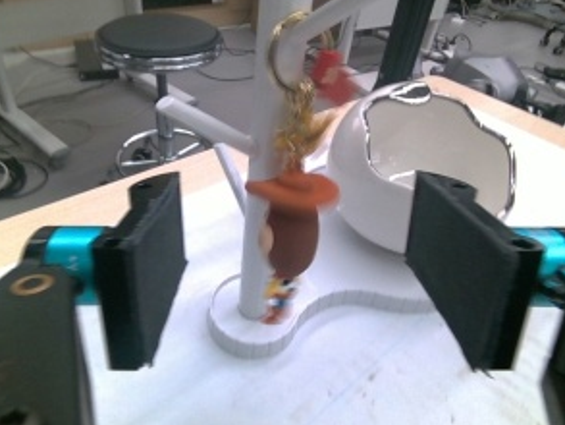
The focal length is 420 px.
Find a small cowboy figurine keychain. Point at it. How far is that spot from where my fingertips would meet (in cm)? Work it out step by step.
Where the fingertips would meet: pixel (296, 228), depth: about 11.4 cm
Small cowboy figurine keychain: pixel (297, 192), depth: about 17.4 cm
Forward = object depth - fingertip depth = 17.4 - 11.4 = 6.0 cm
Right of the fingertips: about 0.6 cm
Down from the fingertips: about -1.1 cm
Distance = sqrt(forward^2 + right^2 + down^2) = sqrt(6.0^2 + 0.6^2 + (-1.1)^2) = 6.1 cm
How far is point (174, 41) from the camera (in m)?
1.01
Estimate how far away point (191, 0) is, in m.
2.63
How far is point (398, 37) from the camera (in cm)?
132.0
